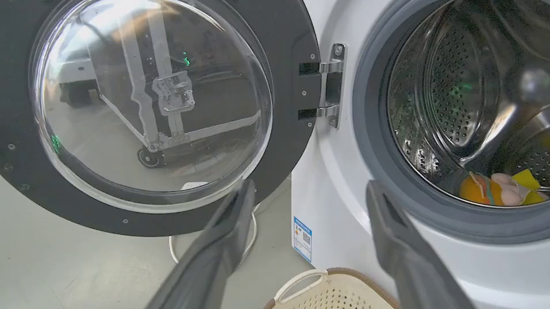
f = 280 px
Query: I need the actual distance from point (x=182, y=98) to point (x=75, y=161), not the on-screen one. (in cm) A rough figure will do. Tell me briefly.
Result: 15 centimetres
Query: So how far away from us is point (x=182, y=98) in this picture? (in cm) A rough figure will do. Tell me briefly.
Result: Roughly 37 centimetres from the viewpoint.
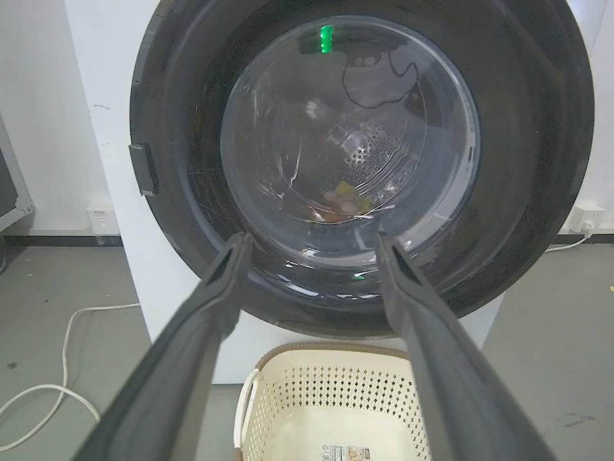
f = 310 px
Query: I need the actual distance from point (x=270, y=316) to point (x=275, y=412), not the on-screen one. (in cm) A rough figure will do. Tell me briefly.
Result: 23 centimetres
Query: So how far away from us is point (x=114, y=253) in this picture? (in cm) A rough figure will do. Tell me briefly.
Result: Roughly 106 centimetres from the viewpoint.
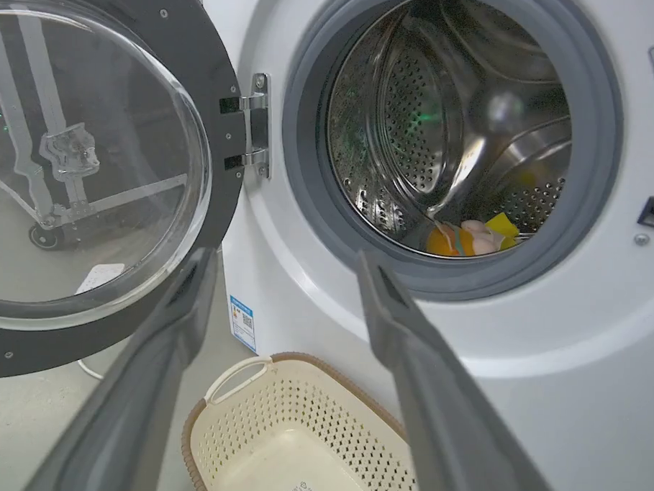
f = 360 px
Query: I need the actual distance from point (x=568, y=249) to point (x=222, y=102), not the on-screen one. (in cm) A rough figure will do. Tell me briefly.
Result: 39 centimetres
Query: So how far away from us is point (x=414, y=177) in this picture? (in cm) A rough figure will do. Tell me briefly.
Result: Roughly 78 centimetres from the viewpoint.
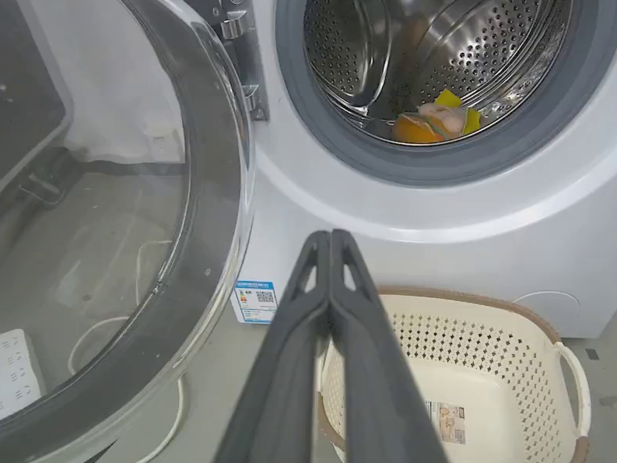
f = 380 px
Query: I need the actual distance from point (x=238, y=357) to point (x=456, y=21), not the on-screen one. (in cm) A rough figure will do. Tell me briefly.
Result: 73 centimetres
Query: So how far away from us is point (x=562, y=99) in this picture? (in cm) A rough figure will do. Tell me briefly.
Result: Roughly 38 centimetres from the viewpoint.
